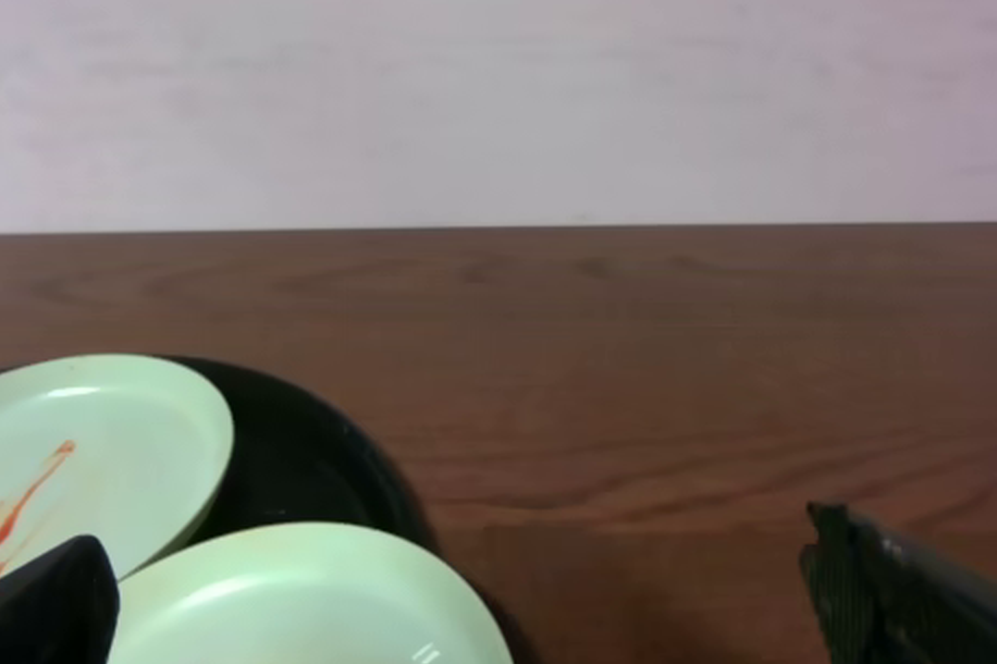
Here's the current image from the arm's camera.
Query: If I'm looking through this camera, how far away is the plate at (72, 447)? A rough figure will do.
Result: 36 cm.
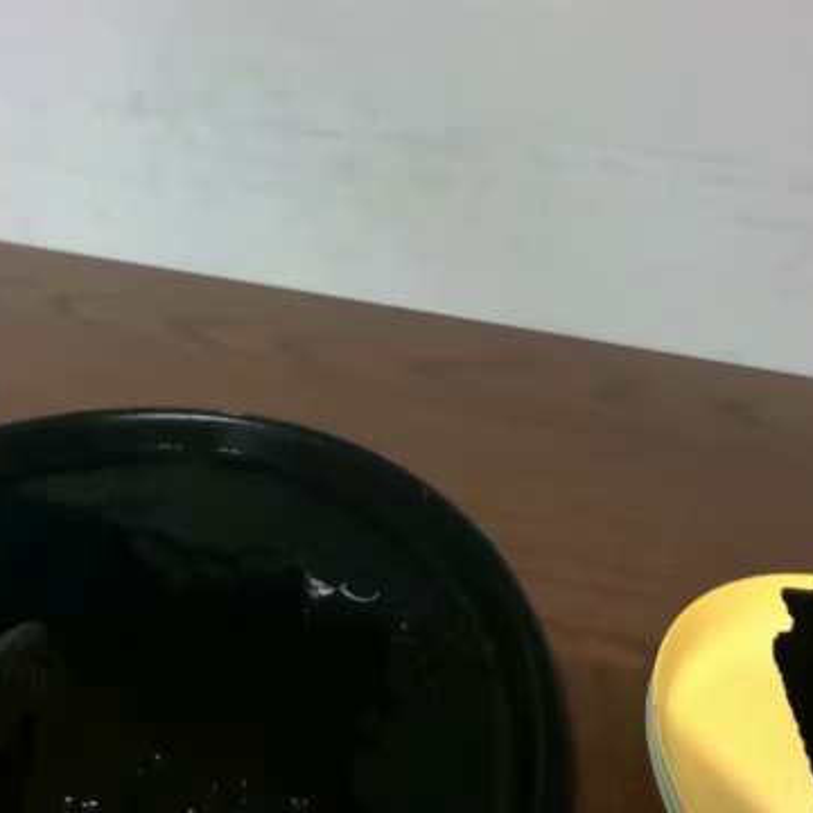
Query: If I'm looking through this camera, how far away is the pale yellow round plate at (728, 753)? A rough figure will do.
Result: 28 cm.
